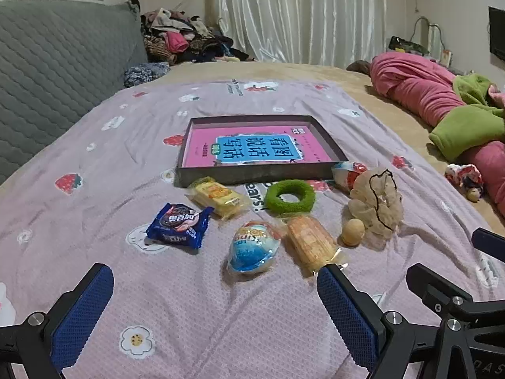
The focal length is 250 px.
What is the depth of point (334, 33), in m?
2.184
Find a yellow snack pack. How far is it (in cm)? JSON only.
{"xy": [219, 196], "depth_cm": 34.5}
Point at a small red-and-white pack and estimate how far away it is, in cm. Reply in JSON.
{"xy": [346, 172], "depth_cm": 35.5}
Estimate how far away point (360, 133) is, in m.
0.540
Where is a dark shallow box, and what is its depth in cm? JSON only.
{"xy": [248, 177], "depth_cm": 41.4}
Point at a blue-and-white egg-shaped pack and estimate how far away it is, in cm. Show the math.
Pixel: (254, 252)
Endpoints: (232, 242), (275, 256)
Span in the image = √((275 - 232)² + (256 - 242)²) = 45 px
True span ≈ 4.7 cm
Depth = focal length · true span / span in the image = 250 · 4.7 / 45 = 26.1 cm
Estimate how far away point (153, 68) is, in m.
1.299
